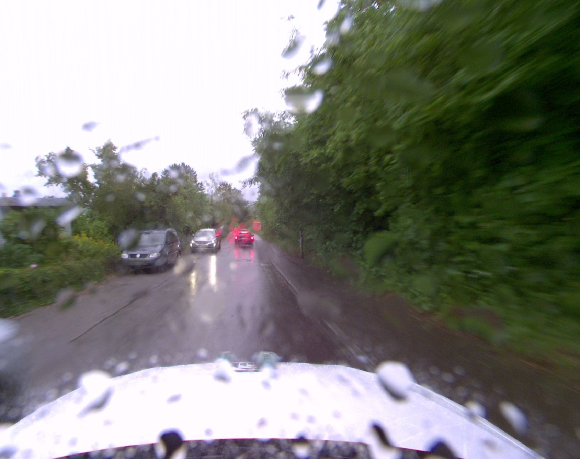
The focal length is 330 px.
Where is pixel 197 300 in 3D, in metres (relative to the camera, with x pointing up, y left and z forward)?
(-1.57, 2.08, 7.18)

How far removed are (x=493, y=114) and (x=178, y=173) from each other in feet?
239

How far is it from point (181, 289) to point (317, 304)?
391 centimetres

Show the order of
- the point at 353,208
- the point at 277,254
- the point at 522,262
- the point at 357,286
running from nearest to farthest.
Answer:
the point at 522,262, the point at 357,286, the point at 353,208, the point at 277,254

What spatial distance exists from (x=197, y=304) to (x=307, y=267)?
21.8ft

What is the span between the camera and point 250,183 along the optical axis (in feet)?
36.7

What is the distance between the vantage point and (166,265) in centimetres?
1290

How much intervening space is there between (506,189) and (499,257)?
91 cm

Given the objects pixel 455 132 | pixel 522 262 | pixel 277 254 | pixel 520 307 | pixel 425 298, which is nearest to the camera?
pixel 520 307

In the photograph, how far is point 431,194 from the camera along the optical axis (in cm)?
619

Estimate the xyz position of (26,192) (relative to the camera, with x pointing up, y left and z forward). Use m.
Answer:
(1.51, 10.84, 12.32)

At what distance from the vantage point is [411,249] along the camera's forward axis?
6459mm

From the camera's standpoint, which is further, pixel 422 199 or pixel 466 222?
pixel 422 199

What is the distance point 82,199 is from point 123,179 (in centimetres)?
261

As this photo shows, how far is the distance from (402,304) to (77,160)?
1643 cm

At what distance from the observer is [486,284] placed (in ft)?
16.8

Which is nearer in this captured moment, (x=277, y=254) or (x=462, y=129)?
(x=462, y=129)

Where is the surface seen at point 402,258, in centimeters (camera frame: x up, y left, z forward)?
(-59, -220, 711)

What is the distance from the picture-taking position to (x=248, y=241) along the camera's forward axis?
28.9 m

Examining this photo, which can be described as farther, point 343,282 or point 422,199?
point 343,282

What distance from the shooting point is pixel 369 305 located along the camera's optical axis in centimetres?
628

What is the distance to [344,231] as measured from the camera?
1034 cm

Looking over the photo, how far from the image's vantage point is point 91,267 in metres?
10.3
